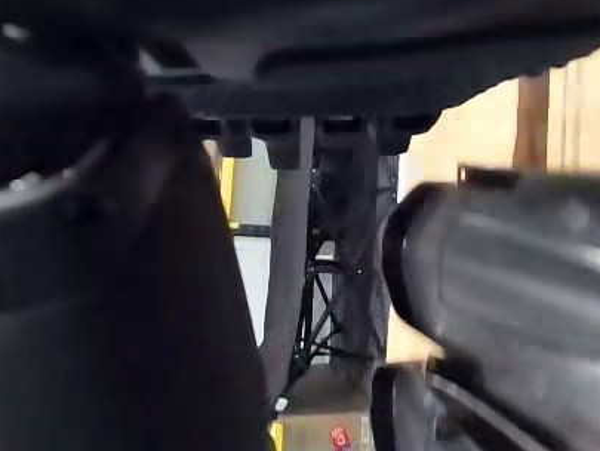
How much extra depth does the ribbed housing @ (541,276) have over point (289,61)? 13.7 cm
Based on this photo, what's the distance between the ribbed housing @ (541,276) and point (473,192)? 6.3 cm
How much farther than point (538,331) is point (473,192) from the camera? 4.5 cm
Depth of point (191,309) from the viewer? 6.1 cm
